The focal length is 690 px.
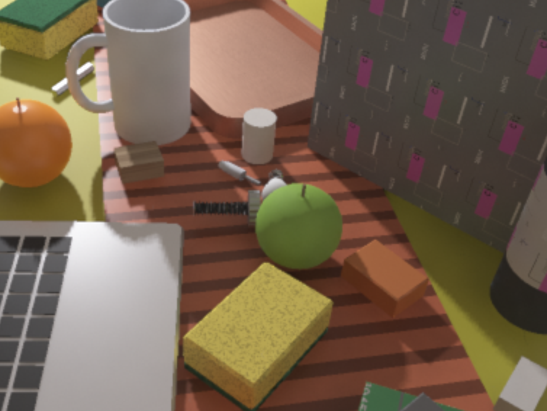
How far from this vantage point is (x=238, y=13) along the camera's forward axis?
2.635 feet

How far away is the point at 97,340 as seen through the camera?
1.427 ft

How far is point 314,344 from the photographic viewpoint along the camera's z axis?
0.458 metres

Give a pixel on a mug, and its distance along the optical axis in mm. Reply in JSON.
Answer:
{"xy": [141, 67], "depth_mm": 559}

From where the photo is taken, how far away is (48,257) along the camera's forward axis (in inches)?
19.03

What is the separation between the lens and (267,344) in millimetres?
419

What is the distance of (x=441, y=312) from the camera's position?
0.492 meters

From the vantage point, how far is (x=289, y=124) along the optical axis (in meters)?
0.650

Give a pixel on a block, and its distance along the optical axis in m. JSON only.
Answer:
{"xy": [138, 161], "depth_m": 0.565}

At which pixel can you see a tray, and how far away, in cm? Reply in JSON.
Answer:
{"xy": [248, 57], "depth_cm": 73.1}
